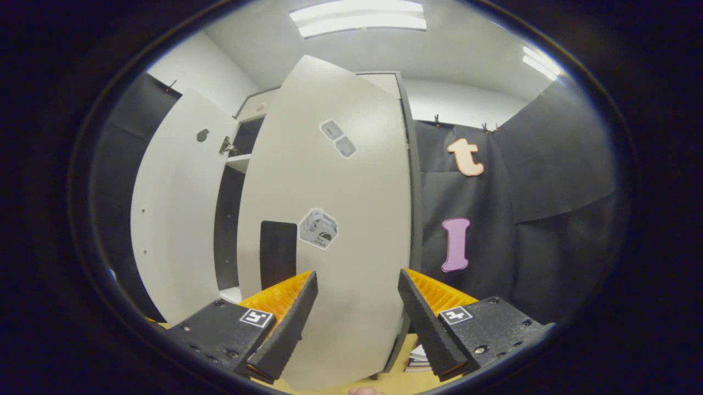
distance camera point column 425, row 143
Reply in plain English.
The depth is 85.3 centimeters.
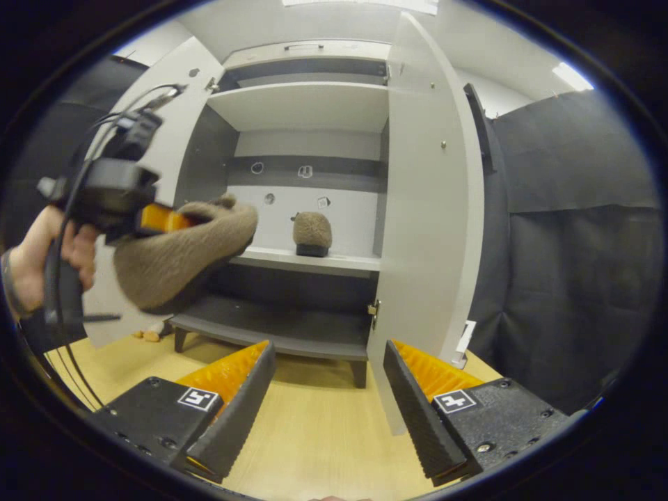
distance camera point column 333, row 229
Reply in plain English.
The depth is 64.3 centimeters.
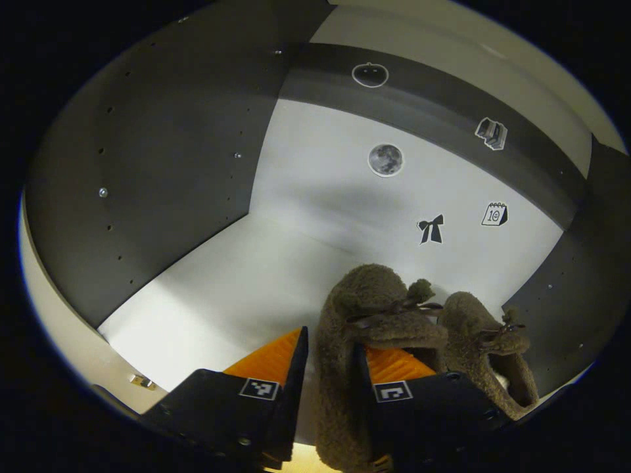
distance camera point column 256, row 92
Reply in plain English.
The depth is 16.0 centimeters.
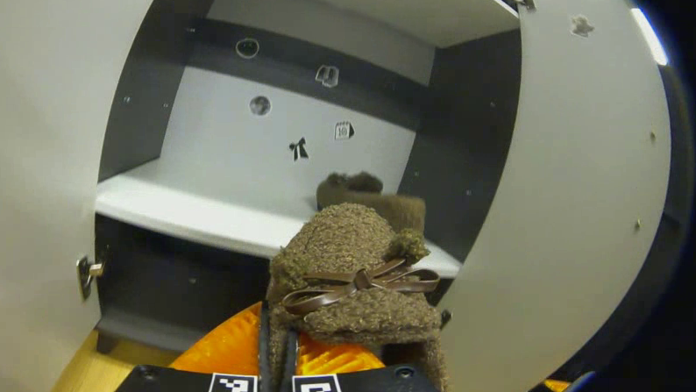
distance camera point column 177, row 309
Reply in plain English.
The depth is 32.9 centimeters.
